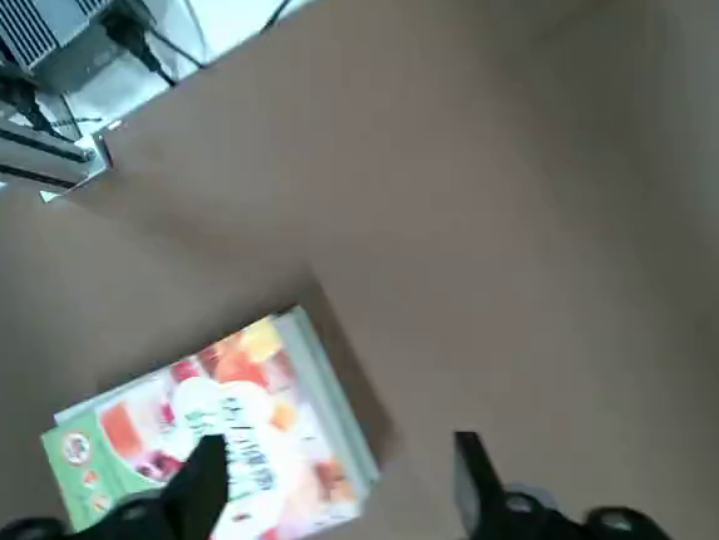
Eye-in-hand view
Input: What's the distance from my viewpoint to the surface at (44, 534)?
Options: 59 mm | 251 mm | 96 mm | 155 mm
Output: 96 mm
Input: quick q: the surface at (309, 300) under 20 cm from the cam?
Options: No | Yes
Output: No
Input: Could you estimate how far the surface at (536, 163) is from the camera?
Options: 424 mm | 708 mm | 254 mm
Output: 424 mm
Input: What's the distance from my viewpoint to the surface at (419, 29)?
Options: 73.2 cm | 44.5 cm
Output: 44.5 cm
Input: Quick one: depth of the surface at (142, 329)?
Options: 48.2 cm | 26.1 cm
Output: 48.2 cm
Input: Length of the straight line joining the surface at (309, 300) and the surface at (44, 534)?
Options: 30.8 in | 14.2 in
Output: 14.2 in
